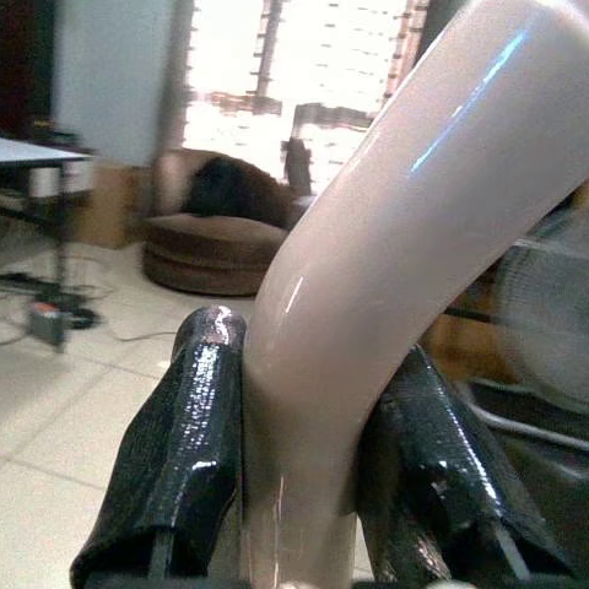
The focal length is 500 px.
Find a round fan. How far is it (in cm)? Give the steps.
Pixel: (571, 279)
Opposite edges: (569, 211), (569, 399)
Size in pixels = 399 - 211 = 188 px
Actual size: about 37.6 cm
Depth = focal length * actual size / size in pixels = 500 * 37.6 / 188 = 100.0 cm
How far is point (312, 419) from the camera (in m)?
0.07
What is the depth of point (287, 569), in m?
0.08
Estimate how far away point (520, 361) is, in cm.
100.6
